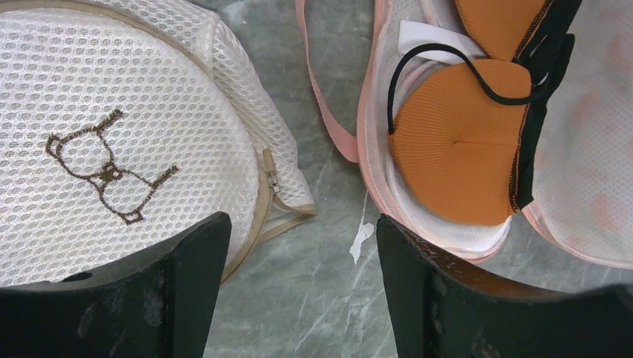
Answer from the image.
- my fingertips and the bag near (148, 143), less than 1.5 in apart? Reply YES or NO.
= NO
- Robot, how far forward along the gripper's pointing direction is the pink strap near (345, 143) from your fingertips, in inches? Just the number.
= 3
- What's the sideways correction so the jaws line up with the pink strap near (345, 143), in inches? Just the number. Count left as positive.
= -1
